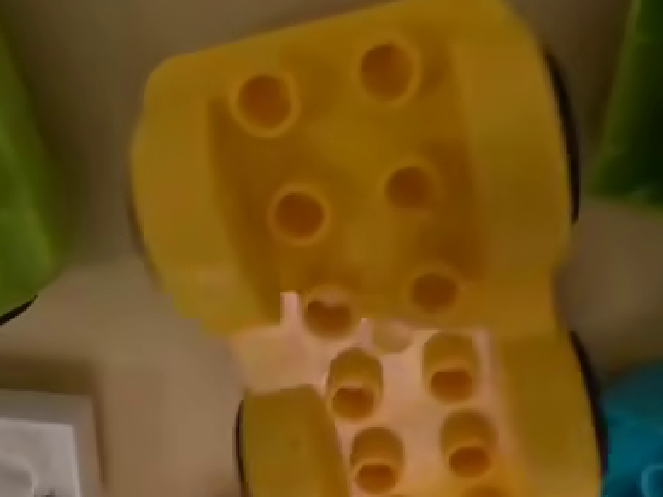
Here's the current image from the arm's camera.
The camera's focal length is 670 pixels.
**What's the camera depth reading for pixel (64, 5)?**
Pixel (64, 5) appears at a camera distance of 11.2 cm.

**What's the camera depth reading for pixel (445, 356)?**
Pixel (445, 356) appears at a camera distance of 10.3 cm.

**What's the camera depth reading for pixel (482, 335)?**
Pixel (482, 335) appears at a camera distance of 10.4 cm.

**What's the camera depth reading for pixel (527, 432)?**
Pixel (527, 432) appears at a camera distance of 10.4 cm.

**What's the camera depth reading for pixel (354, 234)?**
Pixel (354, 234) appears at a camera distance of 9.8 cm.

